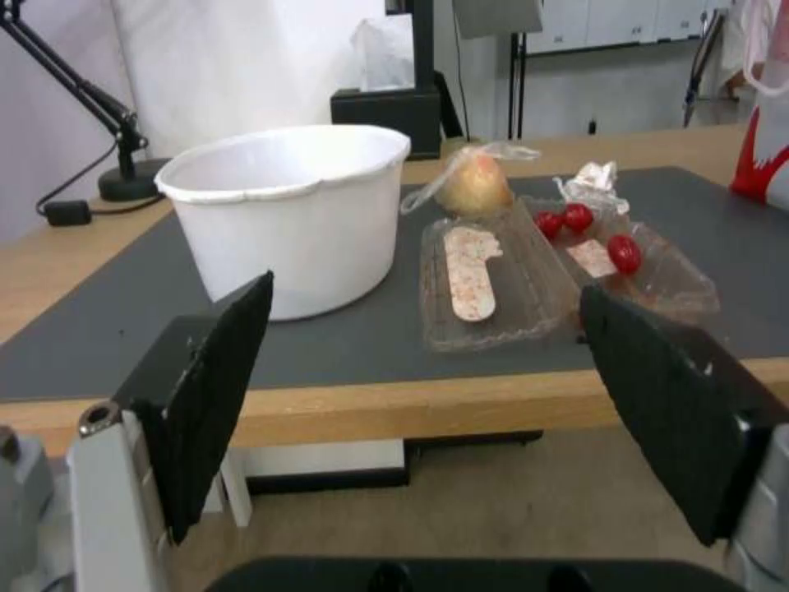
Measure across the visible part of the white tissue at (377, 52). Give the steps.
Real size ~ 10.3 cm
Opposite edges: (357, 54), (413, 50)
Apparent size = sqrt((413 - 357)**2 + (54 - 50)**2) = 56 px
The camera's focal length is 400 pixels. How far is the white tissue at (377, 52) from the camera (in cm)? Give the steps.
Distance from the camera = focal length * real size / apparent size = 400 * 10.3 / 56 = 73.6 cm
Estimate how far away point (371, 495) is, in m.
1.245
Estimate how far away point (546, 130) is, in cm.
318.4
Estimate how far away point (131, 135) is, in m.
0.669
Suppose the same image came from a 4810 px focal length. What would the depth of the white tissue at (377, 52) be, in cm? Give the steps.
Distance from the camera = focal length * real size / apparent size = 4810 * 10.3 / 56 = 884.7 cm
